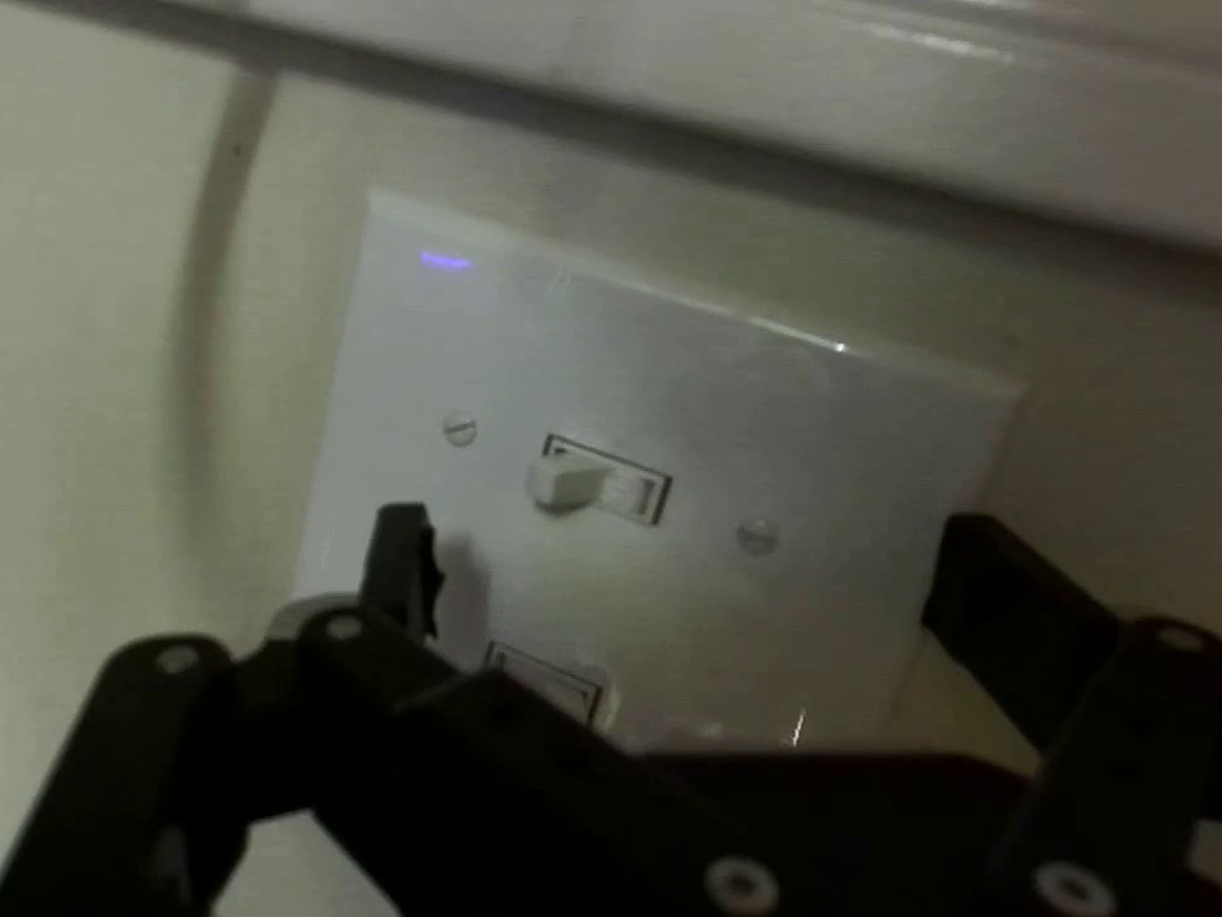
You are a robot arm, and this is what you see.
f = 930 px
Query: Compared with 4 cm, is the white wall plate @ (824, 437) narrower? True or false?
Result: false
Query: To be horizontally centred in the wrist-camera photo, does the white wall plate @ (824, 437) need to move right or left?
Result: left
